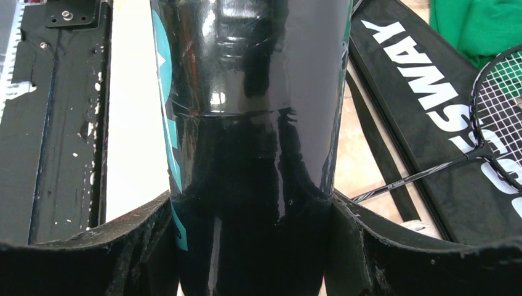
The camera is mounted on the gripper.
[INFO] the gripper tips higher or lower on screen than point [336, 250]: higher
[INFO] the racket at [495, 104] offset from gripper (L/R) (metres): 0.293 right
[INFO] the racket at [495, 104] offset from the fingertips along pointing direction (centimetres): 17.0
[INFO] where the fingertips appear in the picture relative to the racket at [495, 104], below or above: below
